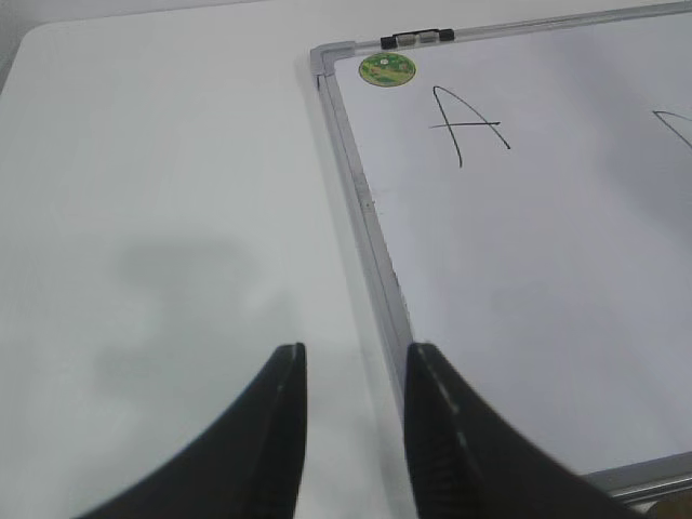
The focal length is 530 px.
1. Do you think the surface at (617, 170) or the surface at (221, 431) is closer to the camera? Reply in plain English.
Pretty sure it's the surface at (221, 431).
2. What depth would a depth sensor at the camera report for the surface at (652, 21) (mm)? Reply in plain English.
About 618 millimeters.
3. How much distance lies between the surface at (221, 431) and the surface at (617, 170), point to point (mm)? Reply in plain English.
About 474 millimeters, straight-line.
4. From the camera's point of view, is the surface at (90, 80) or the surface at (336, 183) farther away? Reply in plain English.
The surface at (90, 80) lies farther out.
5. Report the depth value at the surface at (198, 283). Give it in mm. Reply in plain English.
Its depth is about 416 millimeters.
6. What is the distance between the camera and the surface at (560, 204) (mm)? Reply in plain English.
About 445 millimeters.
